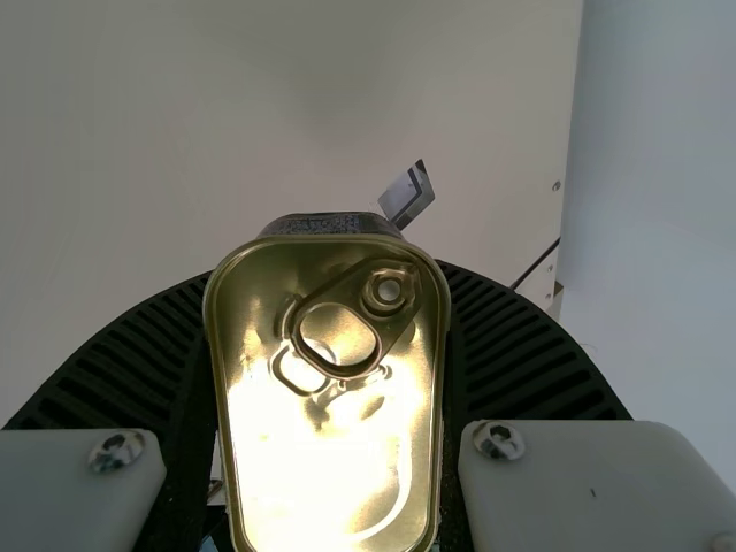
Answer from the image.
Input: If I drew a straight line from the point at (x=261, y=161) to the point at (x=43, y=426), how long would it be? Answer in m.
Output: 0.221 m.
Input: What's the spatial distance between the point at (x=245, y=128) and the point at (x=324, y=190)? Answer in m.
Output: 0.085 m.
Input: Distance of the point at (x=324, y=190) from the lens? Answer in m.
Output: 0.327 m.
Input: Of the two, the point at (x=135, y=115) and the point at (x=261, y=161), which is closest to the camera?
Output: The point at (x=135, y=115).
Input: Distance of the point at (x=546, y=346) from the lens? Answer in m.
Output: 0.093 m.
